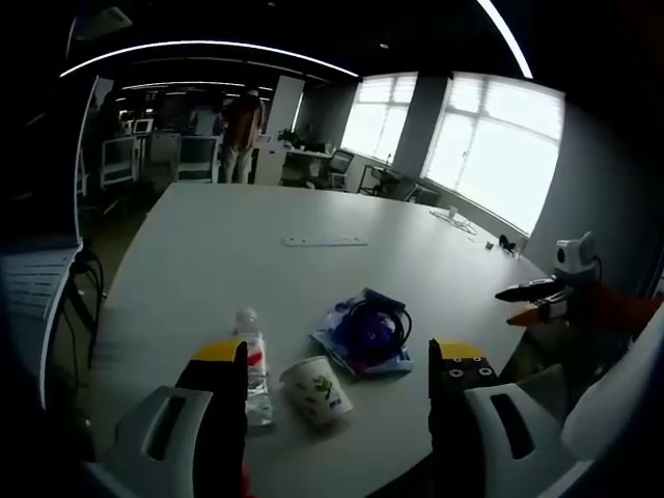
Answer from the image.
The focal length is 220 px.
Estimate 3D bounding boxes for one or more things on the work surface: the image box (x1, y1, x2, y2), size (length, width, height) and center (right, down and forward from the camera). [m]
white paper cup: [280, 356, 353, 426], [0.078, 0.055, 0.064], [-0.023, 0.182, 0.222] m

